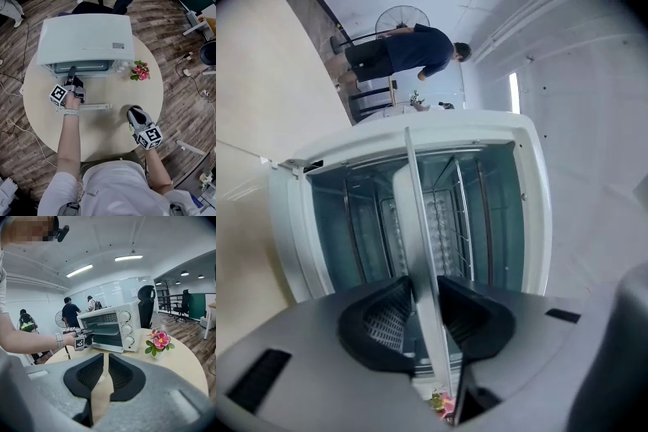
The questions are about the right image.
Q: Distance of the surface at (334, 110) from the lens (centimeters)?
A: 16.7
Q: Tell me the distance between the camera and the surface at (467, 161). Answer in centimeters.
A: 14.8
Q: Which sits further from the lens, the surface at (535, 276) or the surface at (515, 260)?
A: surface at (515, 260)
Q: At what distance from the camera does the surface at (514, 115) appear (centimeters)?
A: 9.4
Q: Work out how far the surface at (519, 146) is from the surface at (334, 110). Answer in centimeters.
A: 31.9
Q: The surface at (328, 257) is how far from the camera (centimeters)?
A: 11.2
Q: For the log: distance between the surface at (514, 115) and the surface at (535, 276) (centimeters)?
A: 16.5
Q: Depth estimate for the surface at (519, 146), please. Answer in centimeters.
A: 10.5
